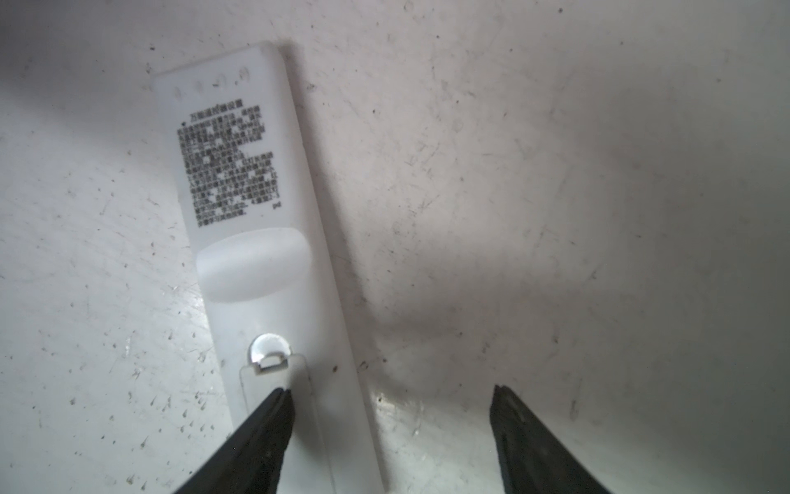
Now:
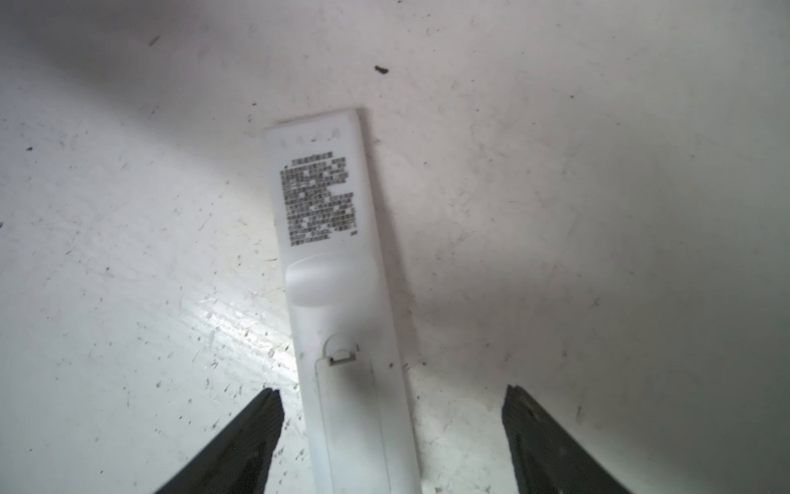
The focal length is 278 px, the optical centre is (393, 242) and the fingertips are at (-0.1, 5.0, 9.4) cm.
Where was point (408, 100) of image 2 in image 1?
[348, 29]
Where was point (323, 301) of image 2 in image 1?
[244, 295]
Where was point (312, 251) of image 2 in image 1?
[225, 232]
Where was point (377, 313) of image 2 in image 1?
[313, 305]
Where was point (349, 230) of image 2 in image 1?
[270, 202]
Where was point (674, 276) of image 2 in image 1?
[691, 238]
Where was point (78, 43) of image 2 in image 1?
out of view
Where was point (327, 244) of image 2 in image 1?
[243, 221]
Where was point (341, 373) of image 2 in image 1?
[272, 383]
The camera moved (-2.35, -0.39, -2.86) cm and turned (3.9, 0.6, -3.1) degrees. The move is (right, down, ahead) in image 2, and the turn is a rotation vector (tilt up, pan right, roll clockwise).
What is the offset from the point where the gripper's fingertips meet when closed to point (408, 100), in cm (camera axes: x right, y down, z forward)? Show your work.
Same point in image 1: (348, 29)
Lens distortion: small
Corrected for the turn = (348, 29) rotated by (-3.9, -0.6, 3.1) degrees = (358, 55)
Shift in x = 358 - 408 = -50 px
Pixels from centre = 358 - 393 = -35 px
Depth = (focal length * move right - pixels from centre * move ahead) / shift = (278 * (-2.35) - (-35) * (-2.86)) / (-50) = (-653.3 - 100.1) / (-50) = -753.4 / (-50) = 15.1 cm
Right of the camera ~ 0.8 cm
Down from the camera ~ -7.2 cm
From the fingertips = (right, down, depth) - fingertips = (0.8, -7.2, 15.1) - (-0.1, 5.0, 9.4) = (0.9, -12.2, 5.7) cm
Between the fingers? no
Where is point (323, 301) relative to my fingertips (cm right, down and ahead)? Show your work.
Same point in image 1: (244, 295)
Lens distortion: small
Corrected for the turn = (244, 295) rotated by (-3.9, -0.6, 3.1) degrees = (235, 307)
Shift in x = 235 - 323 = -88 px
Pixels from centre = 235 - 393 = -158 px
Depth = (focal length * move right - pixels from centre * move ahead) / shift = (278 * (-2.35) - (-158) * (-2.86)) / (-88) = (-653.3 - 451.88) / (-88) = -1105.18 / (-88) = 12.6 cm
Right of the camera ~ -3.2 cm
Down from the camera ~ 2.5 cm
From the fingertips = (right, down, depth) - fingertips = (-3.2, 2.5, 12.6) - (-0.1, 5.0, 9.4) = (-3.1, -2.5, 3.2) cm
Between the fingers? no
